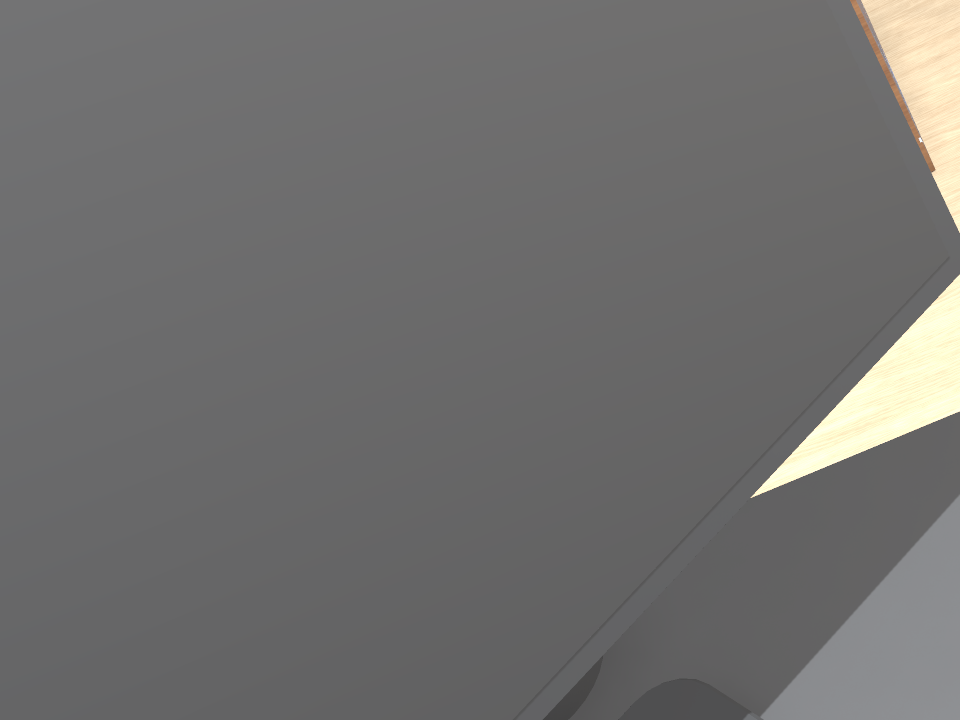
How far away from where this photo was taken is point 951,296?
196.7 centimetres

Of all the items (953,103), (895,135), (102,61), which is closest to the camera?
(102,61)

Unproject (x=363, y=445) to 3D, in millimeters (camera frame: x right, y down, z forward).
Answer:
(-37, 27, 563)

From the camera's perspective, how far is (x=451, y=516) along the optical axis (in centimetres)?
58.9

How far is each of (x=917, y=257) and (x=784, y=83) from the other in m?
0.101

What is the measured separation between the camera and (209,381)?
0.527 meters

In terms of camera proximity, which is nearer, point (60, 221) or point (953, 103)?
point (60, 221)

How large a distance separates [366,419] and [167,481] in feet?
0.221

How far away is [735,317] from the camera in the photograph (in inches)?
24.94

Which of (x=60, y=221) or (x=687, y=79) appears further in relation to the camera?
(x=687, y=79)

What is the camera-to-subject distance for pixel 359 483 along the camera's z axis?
0.566 metres

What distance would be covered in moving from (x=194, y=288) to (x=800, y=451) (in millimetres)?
1466

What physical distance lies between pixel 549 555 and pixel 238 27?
21.7 centimetres

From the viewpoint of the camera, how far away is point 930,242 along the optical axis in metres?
0.677

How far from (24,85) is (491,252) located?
161 mm

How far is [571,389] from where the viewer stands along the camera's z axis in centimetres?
60.2

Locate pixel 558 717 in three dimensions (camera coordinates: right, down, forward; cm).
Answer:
(3.5, 16.1, 80.5)

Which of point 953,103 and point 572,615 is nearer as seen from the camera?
point 572,615

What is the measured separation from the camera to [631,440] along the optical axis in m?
0.623

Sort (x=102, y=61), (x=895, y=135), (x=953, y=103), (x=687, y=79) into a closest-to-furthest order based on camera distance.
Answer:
(x=102, y=61) → (x=687, y=79) → (x=895, y=135) → (x=953, y=103)

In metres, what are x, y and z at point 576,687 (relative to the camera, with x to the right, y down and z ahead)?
(0.043, 0.148, 0.806)

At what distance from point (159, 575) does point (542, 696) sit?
0.533 feet

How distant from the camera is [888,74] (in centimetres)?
205.1
